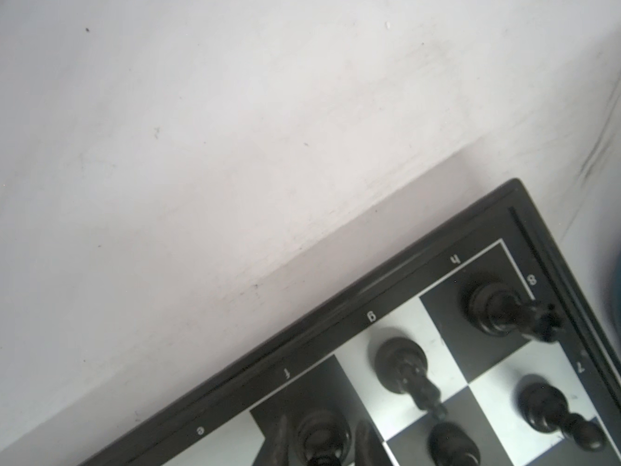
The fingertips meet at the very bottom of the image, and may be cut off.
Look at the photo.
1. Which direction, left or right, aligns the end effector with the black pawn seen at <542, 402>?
right
